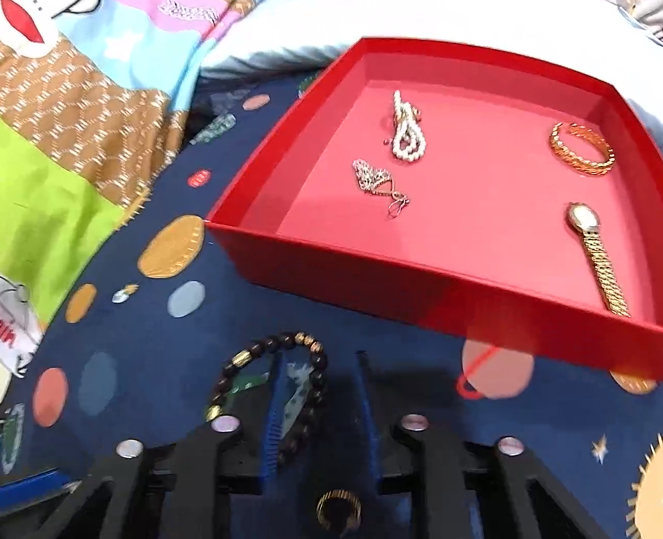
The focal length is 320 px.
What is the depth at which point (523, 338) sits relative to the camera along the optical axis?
0.362 feet

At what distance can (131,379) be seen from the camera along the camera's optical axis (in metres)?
0.148

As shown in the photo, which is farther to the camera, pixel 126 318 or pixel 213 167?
pixel 213 167

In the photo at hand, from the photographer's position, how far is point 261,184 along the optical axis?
15.8cm

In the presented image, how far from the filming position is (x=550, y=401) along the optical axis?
0.348ft

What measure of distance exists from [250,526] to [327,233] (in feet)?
0.502

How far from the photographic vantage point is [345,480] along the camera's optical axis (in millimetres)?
108

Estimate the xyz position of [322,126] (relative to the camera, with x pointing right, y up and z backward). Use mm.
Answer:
(-5, 99, -207)

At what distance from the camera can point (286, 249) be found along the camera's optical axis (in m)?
0.120

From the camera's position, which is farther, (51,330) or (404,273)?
(51,330)

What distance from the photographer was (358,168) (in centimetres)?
19.8

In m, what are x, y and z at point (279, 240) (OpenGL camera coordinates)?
(-0.019, 0.011, -0.115)

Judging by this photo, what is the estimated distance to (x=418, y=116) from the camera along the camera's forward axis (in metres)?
0.218

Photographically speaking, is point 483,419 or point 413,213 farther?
point 413,213

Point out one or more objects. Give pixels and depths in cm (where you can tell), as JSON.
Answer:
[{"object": "sparkly earring", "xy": [378, 180], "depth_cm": 19.0}, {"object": "gold watch", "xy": [598, 258]}, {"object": "dark beaded bracelet", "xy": [266, 386]}, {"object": "gold hoop earring", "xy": [339, 510]}, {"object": "gold bangle", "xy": [581, 149]}, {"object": "red tray", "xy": [421, 293], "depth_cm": 11.1}]

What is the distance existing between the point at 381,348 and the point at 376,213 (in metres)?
0.078

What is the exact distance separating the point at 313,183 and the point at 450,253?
0.316 ft

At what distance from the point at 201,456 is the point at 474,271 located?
14.0 cm
